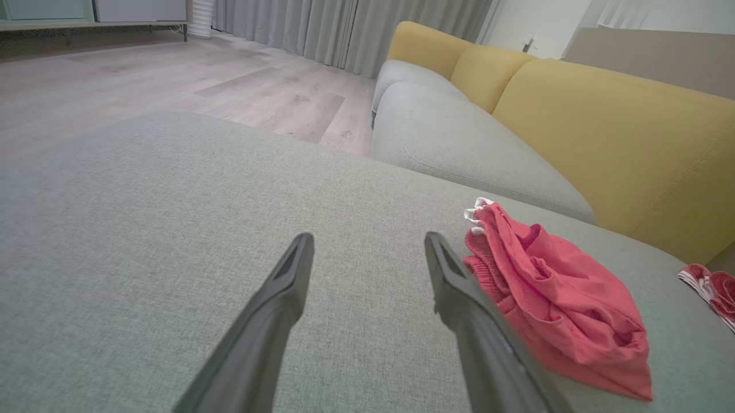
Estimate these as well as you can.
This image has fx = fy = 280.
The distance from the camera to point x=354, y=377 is 17.6cm.
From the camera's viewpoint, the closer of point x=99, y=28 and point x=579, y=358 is point x=579, y=358.
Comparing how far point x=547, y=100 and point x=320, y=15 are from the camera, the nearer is point x=547, y=100.
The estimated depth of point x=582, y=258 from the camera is 25.2cm.
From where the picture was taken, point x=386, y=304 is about 22.1cm away.
